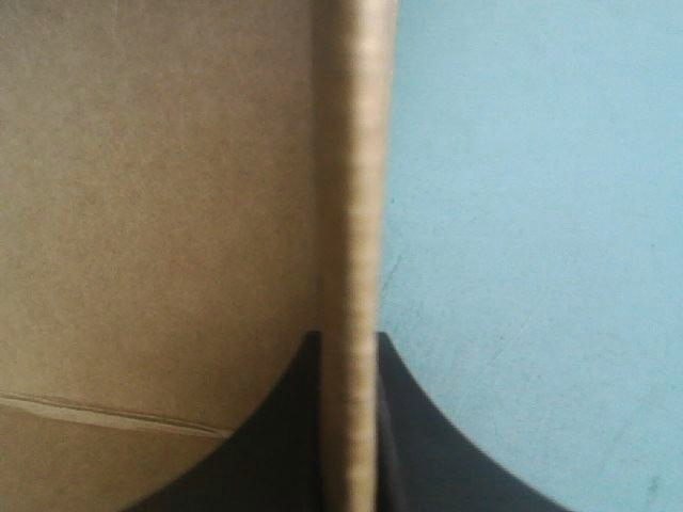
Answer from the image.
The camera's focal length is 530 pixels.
**Question:** What is the distance between the camera and point (632, 269)?
**Answer:** 13.6 in

**Question:** Can you tell me whether point (143, 133) or point (649, 69) is closer to the camera?
**Answer:** point (143, 133)

**Question:** Please report the distance between the lens and point (641, 355).
**Answer:** 13.1 in

**Question:** Is point (515, 32) or is point (229, 476) the farther one from the camera?
**Answer:** point (515, 32)

**Question:** Estimate the camera's range to point (506, 145).
**Answer:** 14.3 in

**Question:** Could you work out the distance between point (229, 476) and point (143, 133)?
**Answer:** 4.8 in

**Question:** If I drew a straight line from point (632, 269) to point (649, 69), how long would it be?
**Answer:** 5.7 in

